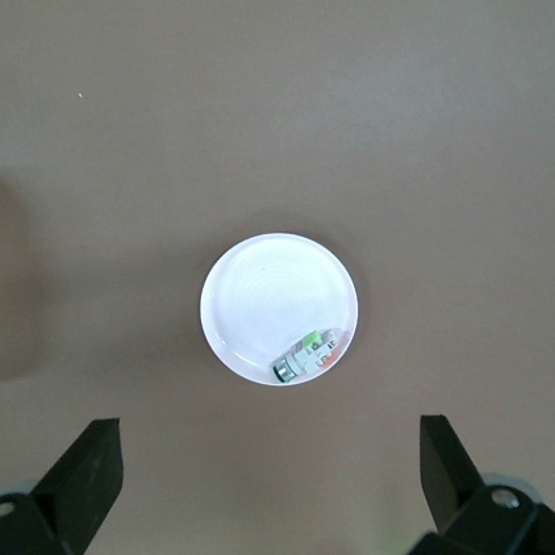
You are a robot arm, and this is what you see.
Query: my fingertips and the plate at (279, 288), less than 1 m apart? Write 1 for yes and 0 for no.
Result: 1
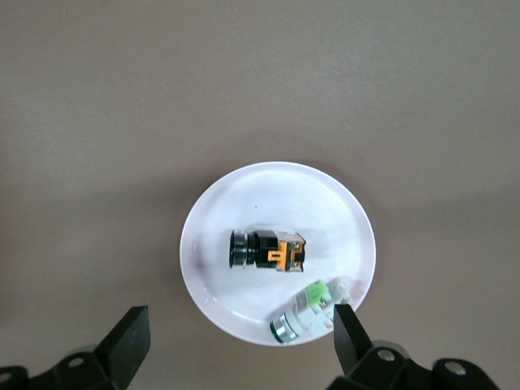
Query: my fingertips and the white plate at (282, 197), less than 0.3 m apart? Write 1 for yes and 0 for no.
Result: 1
